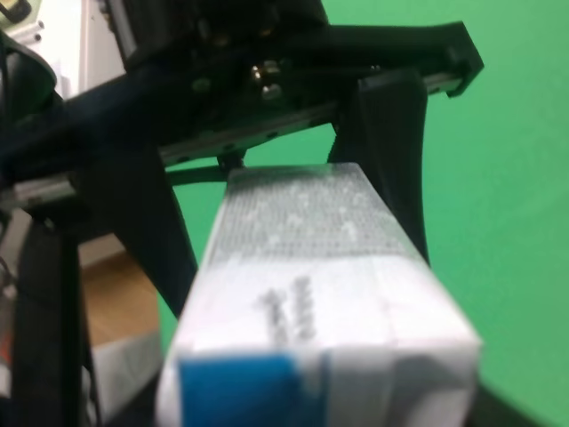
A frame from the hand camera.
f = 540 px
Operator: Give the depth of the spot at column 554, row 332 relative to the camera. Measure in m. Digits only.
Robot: 0.365
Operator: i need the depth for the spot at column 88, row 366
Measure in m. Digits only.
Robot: 0.497
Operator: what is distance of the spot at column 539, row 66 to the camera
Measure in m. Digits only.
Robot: 0.447
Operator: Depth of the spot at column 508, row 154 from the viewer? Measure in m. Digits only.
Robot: 0.431
